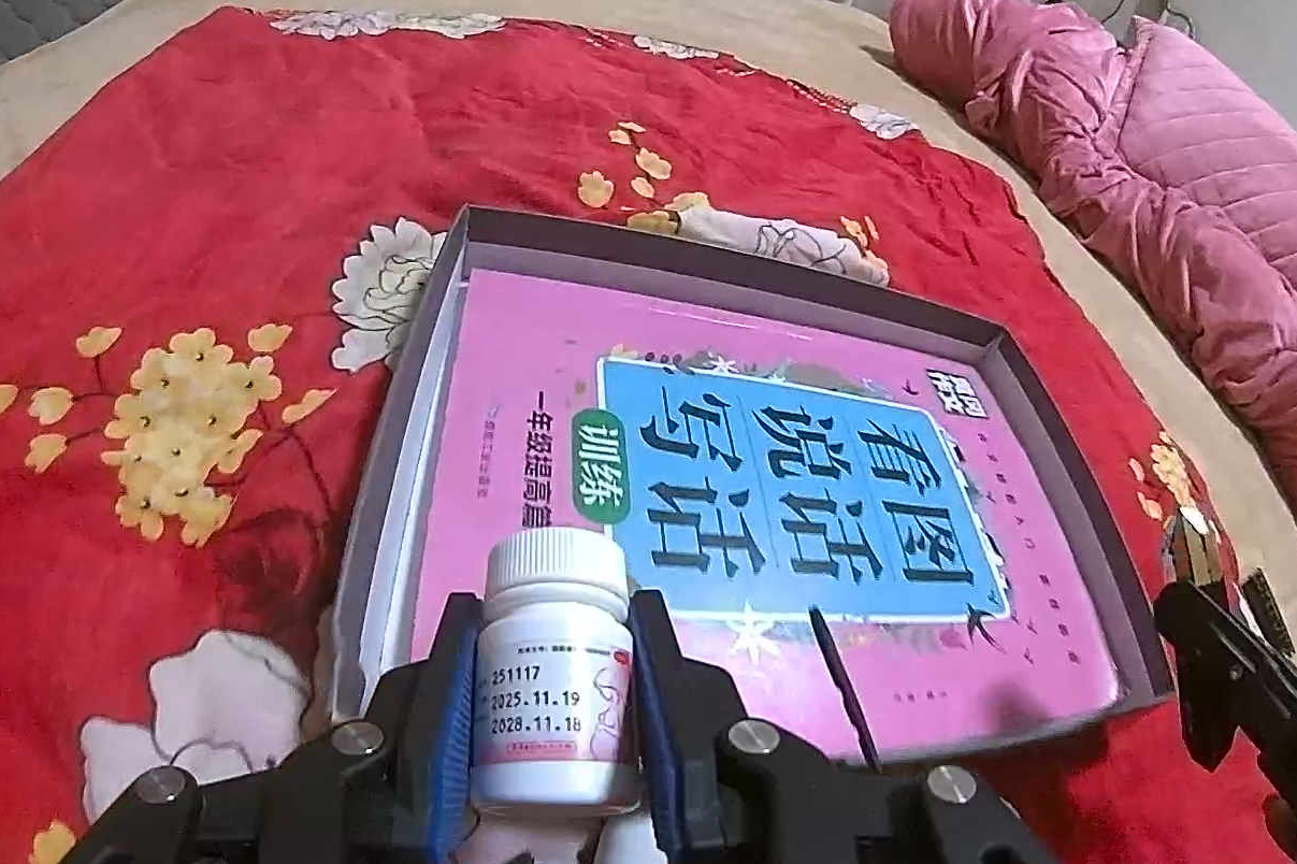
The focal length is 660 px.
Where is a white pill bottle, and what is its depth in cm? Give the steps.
Location: (556, 638)
Edges: (476, 672), (632, 669)
Apparent size = sqrt((632 - 476)^2 + (672 - 669)^2) = 156 px
Actual size: about 2.4 cm
Depth = focal length * actual size / apparent size = 660 * 2.4 / 156 = 10.2 cm
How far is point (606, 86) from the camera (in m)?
0.46
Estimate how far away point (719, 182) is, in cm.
38.3
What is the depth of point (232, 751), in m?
0.14
